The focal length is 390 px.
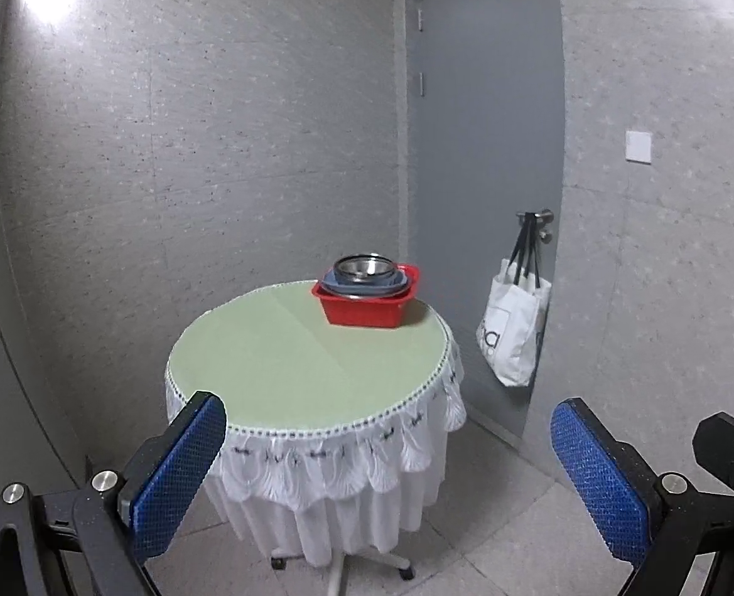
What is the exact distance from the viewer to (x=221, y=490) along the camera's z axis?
23.89 inches

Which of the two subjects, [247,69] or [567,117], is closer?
[567,117]

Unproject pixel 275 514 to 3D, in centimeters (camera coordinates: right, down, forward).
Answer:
(-16.2, 37.5, 58.8)

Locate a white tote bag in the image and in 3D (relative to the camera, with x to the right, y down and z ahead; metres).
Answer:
(514, 335), at (0.520, 0.136, 1.308)

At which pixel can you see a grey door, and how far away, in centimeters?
(486, 112), 132.5 centimeters

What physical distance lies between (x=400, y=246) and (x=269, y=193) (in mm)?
750

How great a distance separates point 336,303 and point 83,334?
1243 mm

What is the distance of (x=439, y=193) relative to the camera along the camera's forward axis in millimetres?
1714

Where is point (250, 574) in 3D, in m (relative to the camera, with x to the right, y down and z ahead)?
(-0.432, 1.008, 1.108)

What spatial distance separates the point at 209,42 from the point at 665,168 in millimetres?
1611

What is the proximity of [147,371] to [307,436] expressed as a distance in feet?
4.336

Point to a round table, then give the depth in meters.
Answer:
[285, 369], 0.738 meters

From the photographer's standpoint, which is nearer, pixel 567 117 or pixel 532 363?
pixel 567 117

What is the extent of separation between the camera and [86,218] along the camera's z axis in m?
1.199

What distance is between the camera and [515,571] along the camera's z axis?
1067mm

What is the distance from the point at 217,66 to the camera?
4.094 ft

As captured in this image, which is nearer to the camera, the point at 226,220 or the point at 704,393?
the point at 704,393

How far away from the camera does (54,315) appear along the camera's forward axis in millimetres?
1231

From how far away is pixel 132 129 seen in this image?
117.8cm

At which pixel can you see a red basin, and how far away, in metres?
(365, 314), 0.842 metres

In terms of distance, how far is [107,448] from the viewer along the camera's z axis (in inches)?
59.82

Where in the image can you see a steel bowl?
[363,267]
